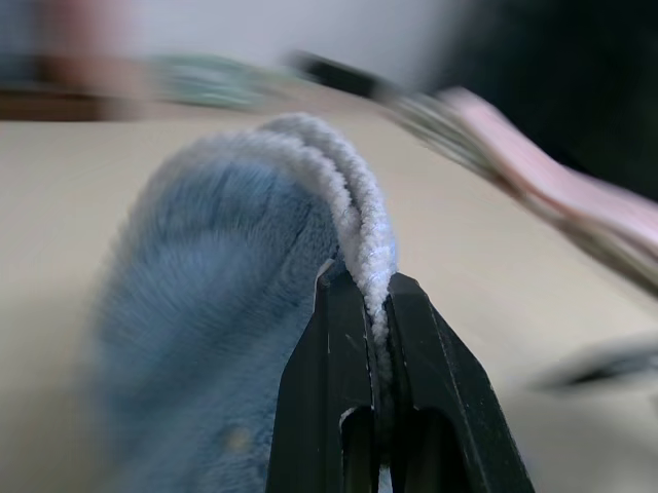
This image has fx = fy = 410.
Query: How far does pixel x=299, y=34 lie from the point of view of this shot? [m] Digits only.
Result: 0.825
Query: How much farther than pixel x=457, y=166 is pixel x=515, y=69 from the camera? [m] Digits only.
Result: 0.195
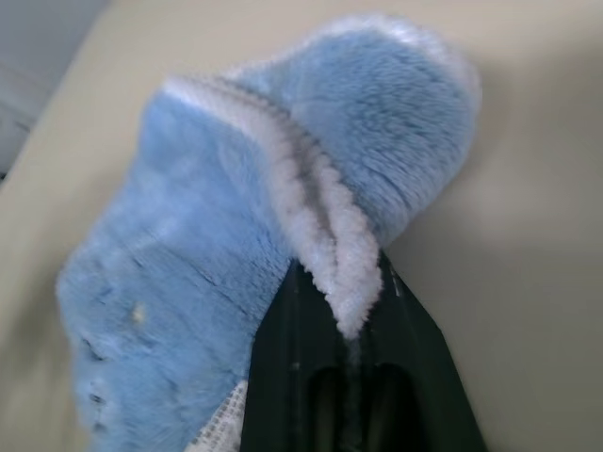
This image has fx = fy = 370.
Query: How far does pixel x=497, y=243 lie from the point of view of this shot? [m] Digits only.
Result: 0.087
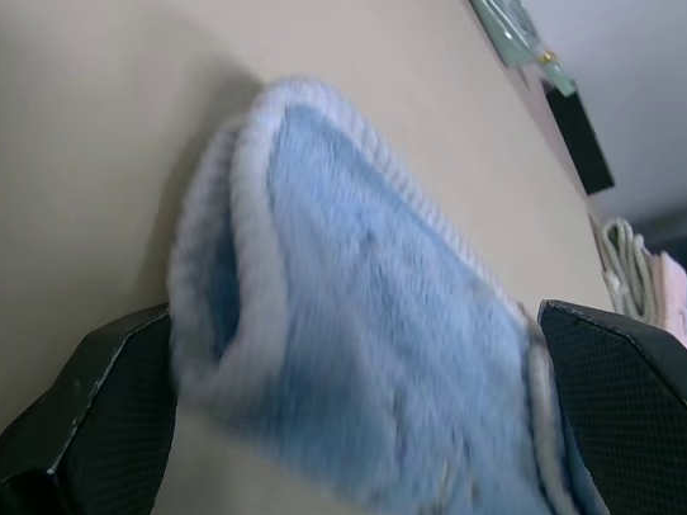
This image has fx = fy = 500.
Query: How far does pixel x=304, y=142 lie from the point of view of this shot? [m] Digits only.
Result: 0.123
